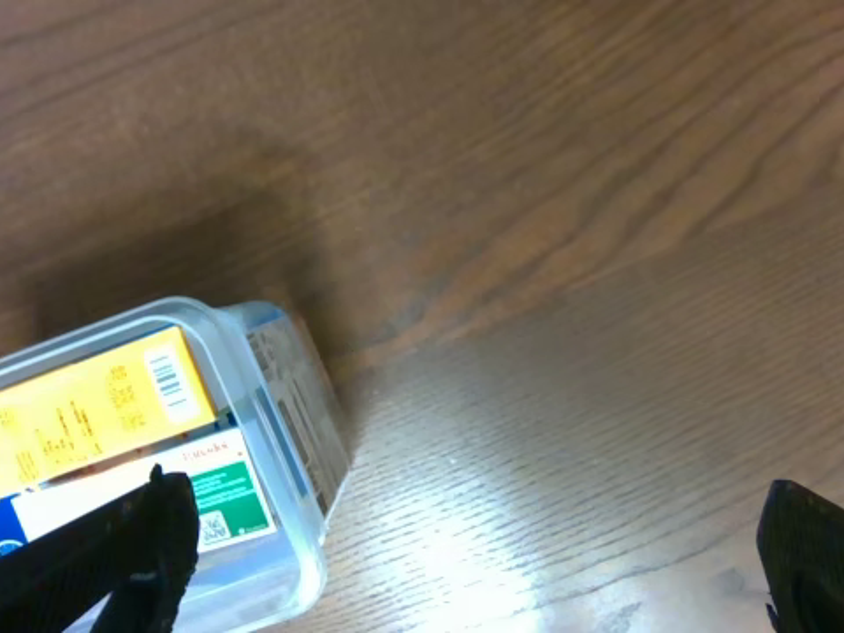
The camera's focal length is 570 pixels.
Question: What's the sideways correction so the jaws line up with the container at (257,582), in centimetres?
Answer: Left 9.9 cm

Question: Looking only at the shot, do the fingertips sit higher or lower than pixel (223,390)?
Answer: Lower

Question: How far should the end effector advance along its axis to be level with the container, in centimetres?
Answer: Around 10.9 cm

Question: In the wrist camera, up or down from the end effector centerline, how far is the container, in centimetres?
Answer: Down 14.4 cm

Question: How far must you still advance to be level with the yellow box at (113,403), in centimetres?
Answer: Around 11.2 cm

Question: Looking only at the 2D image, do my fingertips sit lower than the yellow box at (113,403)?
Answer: Yes

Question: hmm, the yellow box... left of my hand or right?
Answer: Left

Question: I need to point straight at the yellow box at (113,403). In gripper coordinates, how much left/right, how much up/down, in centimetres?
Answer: Left 14.1 cm, down 5.2 cm

